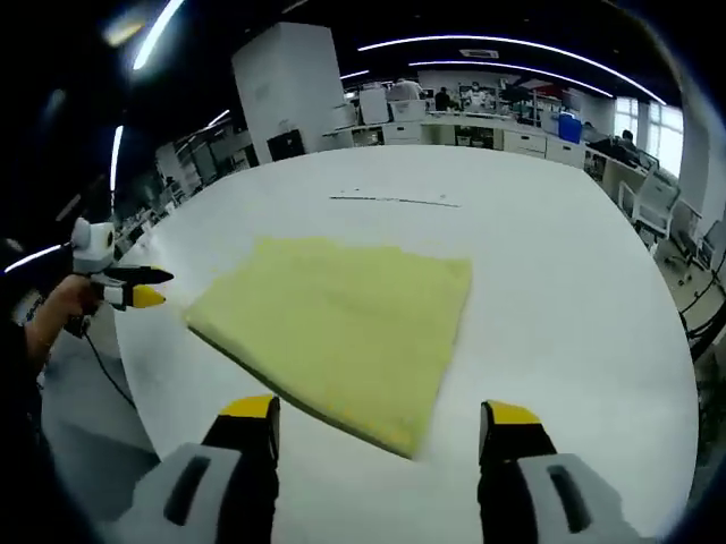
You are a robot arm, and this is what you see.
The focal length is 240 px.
Question: Depth estimate for point [196, 223], please.
Answer: 27 inches

Question: How much farther from the viewer is point [268, 122] than point [378, 299]?
Answer: 77 inches

Question: Tell me the distance from the viewpoint to point [340, 145].
Answer: 106 inches

Question: Less than 2 inches from the camera: is that where point [489, 417] is? Answer yes or no.
Answer: No

Question: Quick check: how far is point [340, 145] from point [278, 243]?
Answer: 116 inches

Question: distance from camera to point [352, 376]?
Answer: 8 inches

Question: Give me the depth of point [278, 243].
Answer: 16 inches

